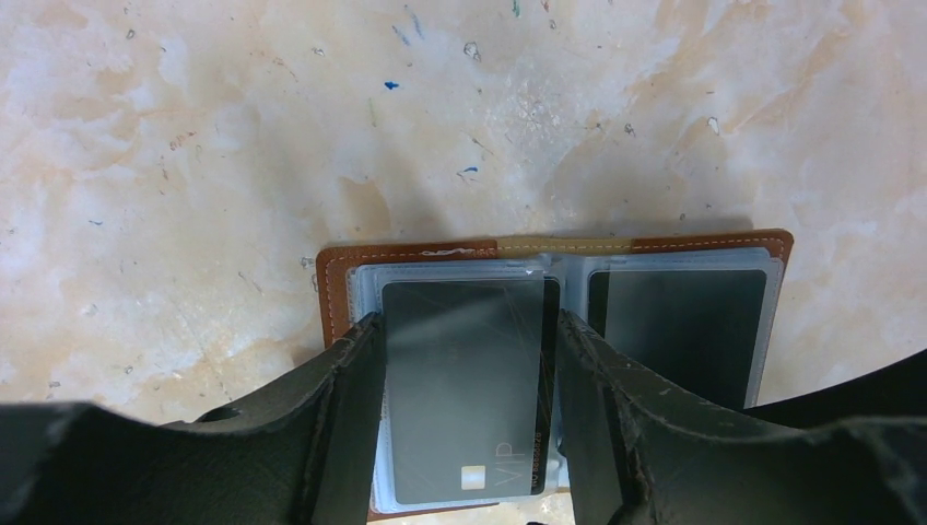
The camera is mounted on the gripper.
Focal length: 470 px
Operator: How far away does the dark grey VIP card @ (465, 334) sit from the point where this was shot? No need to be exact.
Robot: Roughly 15cm
